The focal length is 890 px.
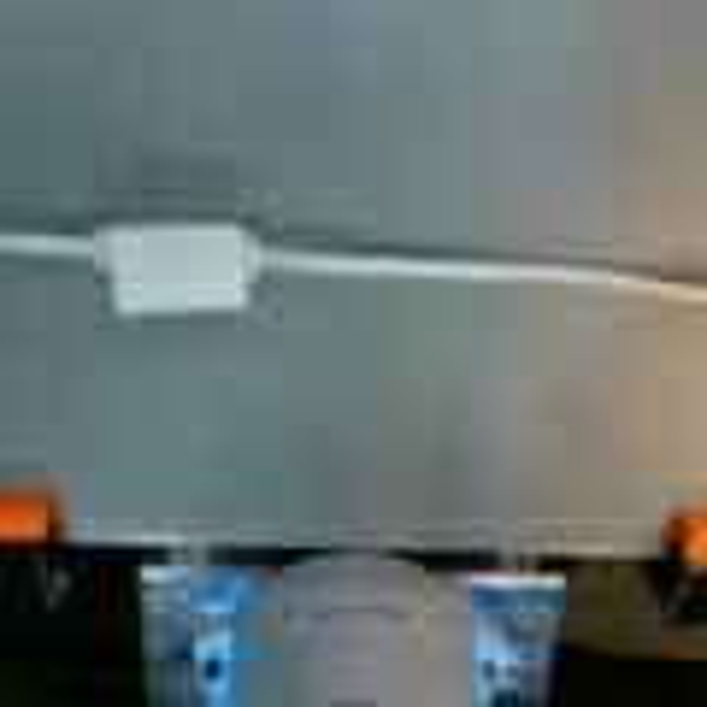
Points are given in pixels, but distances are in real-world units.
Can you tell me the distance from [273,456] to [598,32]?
19.7 cm

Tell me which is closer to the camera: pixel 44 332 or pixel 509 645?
pixel 44 332

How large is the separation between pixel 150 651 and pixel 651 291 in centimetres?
36.9

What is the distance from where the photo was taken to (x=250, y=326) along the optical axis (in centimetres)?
33.9

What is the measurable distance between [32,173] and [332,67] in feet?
0.36

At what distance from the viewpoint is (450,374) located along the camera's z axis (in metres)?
0.35

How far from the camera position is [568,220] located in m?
0.33

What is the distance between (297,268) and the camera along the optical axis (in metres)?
0.32

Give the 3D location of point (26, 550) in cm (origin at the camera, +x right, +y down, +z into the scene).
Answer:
(-14.3, 6.8, 36.3)

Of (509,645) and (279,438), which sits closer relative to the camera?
(279,438)

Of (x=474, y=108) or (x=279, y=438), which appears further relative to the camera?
(x=279, y=438)

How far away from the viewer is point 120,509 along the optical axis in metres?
0.37

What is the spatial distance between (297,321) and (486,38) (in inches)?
4.72

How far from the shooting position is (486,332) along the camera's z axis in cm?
34.4

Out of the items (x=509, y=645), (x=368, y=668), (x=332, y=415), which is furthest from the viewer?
(x=509, y=645)

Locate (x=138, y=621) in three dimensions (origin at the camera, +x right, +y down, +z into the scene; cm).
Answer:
(-14.4, 14.2, 53.1)

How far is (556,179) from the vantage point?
32.0 centimetres

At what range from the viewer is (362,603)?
19.11 inches

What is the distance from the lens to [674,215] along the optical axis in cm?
32.8

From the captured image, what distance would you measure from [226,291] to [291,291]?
3.6cm

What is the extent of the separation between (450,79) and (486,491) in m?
0.17

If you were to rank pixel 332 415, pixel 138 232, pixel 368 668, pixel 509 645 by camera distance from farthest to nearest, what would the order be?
pixel 509 645 > pixel 368 668 > pixel 332 415 > pixel 138 232

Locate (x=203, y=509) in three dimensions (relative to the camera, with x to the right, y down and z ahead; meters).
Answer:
(-0.075, 0.054, 0.374)
